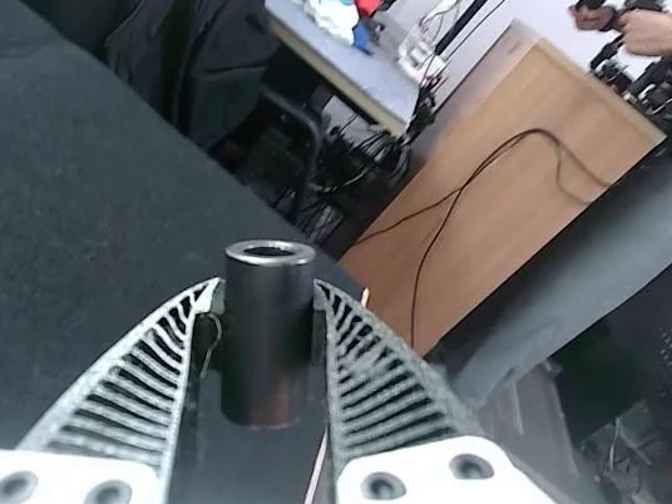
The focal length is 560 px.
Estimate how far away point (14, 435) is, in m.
0.196
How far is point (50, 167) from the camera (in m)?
0.300
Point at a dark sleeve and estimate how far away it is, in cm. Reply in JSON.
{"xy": [263, 345], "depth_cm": 12.1}
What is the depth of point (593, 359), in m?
1.593
